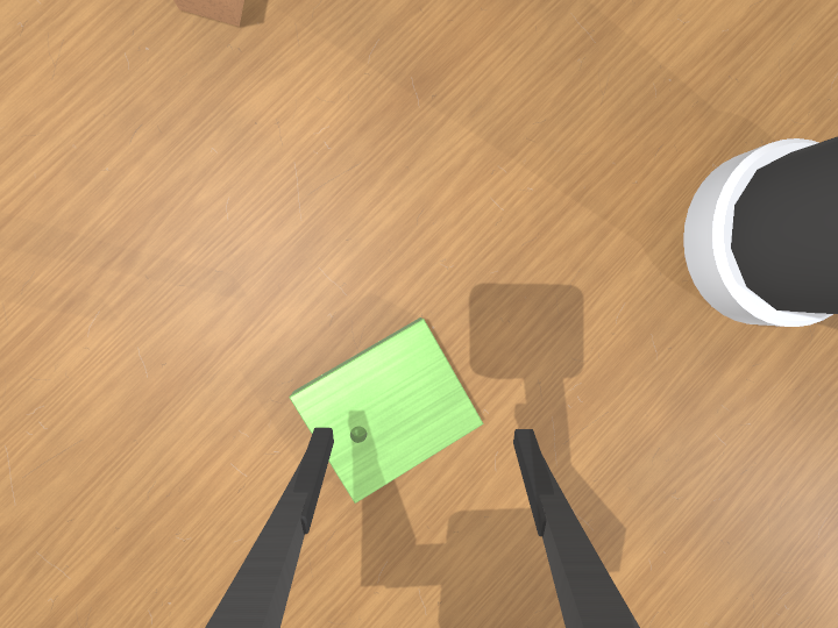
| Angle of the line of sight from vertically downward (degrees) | 8 |
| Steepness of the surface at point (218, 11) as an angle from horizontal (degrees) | 90 |
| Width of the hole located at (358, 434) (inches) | 0.3 |
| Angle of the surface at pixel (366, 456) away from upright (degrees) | 90 |
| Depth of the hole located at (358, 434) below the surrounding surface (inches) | 0.3 |
